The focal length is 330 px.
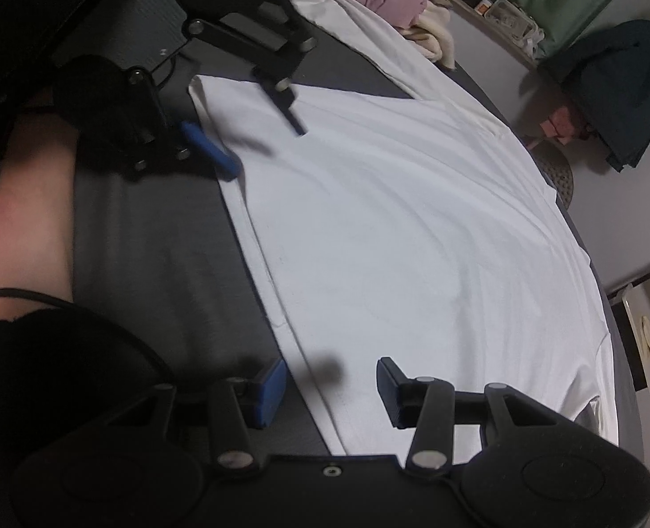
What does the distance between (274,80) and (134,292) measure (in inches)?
5.45

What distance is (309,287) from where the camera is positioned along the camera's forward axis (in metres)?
0.19

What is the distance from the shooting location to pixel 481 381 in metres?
0.22

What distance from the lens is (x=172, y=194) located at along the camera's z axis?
0.590 feet

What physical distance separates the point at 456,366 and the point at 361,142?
0.660 ft

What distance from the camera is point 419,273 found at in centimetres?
23.7

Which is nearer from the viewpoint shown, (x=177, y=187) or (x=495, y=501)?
(x=495, y=501)

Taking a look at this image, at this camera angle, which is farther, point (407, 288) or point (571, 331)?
point (571, 331)

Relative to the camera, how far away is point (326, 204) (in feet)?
0.74

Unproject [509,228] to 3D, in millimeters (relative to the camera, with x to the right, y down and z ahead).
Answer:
(215, -45, 344)

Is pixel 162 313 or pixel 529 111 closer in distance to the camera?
pixel 162 313

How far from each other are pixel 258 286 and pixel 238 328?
0.03m

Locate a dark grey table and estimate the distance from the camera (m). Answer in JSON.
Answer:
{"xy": [158, 255], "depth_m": 0.159}

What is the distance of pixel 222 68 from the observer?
0.884ft

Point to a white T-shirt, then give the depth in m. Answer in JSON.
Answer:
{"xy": [416, 245], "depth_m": 0.250}

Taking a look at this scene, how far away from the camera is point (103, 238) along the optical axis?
0.15 m

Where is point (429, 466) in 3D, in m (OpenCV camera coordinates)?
(0.020, 0.037, 0.051)

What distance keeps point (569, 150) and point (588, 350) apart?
156.5 cm

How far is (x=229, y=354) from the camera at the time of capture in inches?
6.03

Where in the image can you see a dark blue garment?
[625,90]
